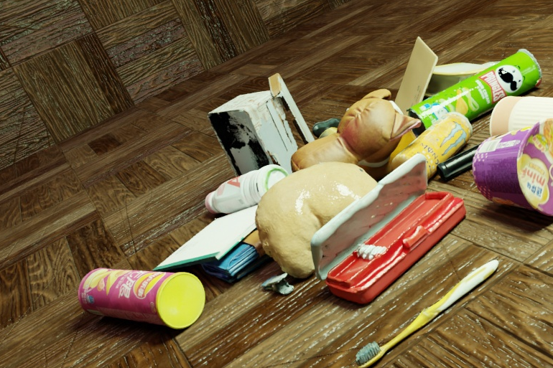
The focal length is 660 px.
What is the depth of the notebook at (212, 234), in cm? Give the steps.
Edges: (154, 270), (256, 206)
True size ≈ 18.7 cm
Size in the image = √((256 − 154)² + (270 − 206)²) = 120 px
Depth = focal length × true size / size in the image = 660 × 18.7 / 120 = 102.8 cm
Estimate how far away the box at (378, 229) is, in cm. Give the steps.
Edges: (332, 293), (448, 192)
True size ≈ 18.7 cm
Size in the image = √((448 − 332)² + (293 − 192)²) = 154 px
Depth = focal length × true size / size in the image = 660 × 18.7 / 154 = 80.1 cm
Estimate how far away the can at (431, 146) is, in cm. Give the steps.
Edges: (391, 170), (460, 113)
True size ≈ 13.5 cm
Size in the image = √((460 − 391)² + (170 − 113)²) = 89 px
Depth = focal length × true size / size in the image = 660 × 13.5 / 89 = 100.1 cm
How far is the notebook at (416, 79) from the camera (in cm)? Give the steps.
Edges: (428, 46), (404, 113)
True size ≈ 13.6 cm
Size in the image = √((428 − 404)² + (113 − 46)²) = 71 px
Depth = focal length × true size / size in the image = 660 × 13.6 / 71 = 126.4 cm
